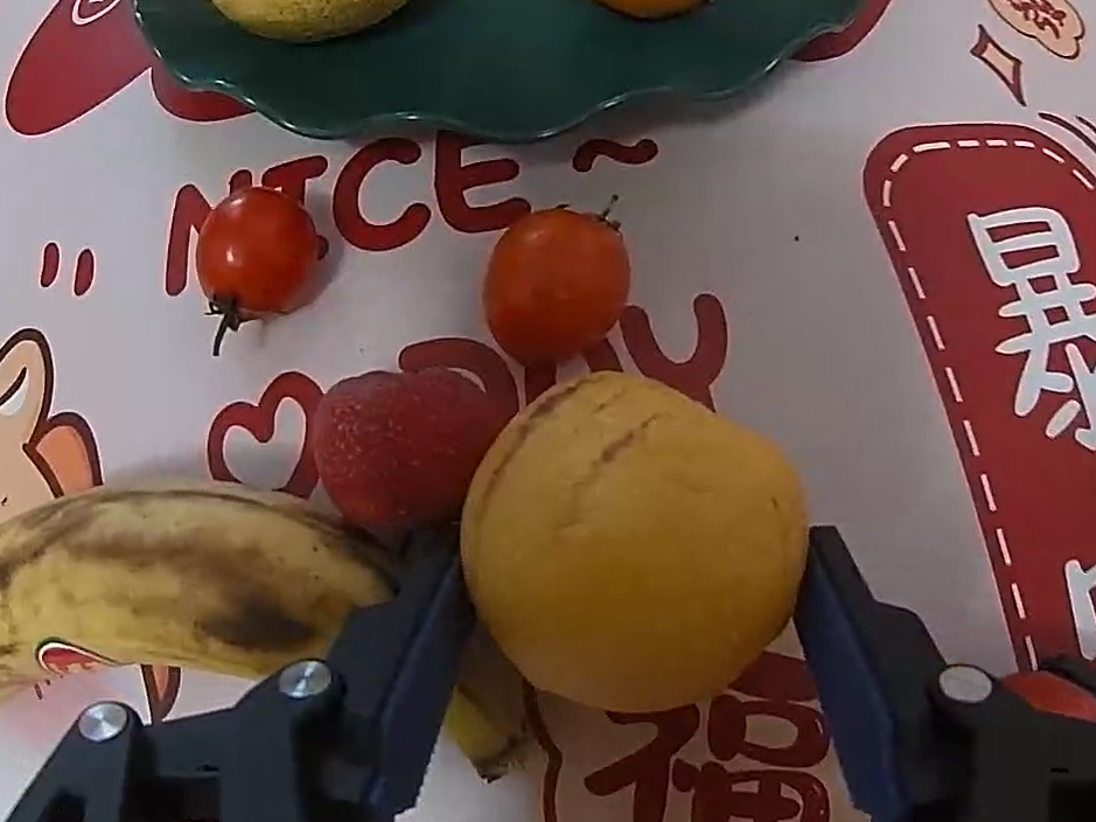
> An instruction says 'move ___ from the banana to reach the round yellow fruit at 632,533' in the camera's view. Which word would make it wrong, right or left?
left
> Which horizontal direction in the camera image points from the banana toward the round yellow fruit at 632,533: right or left?
right
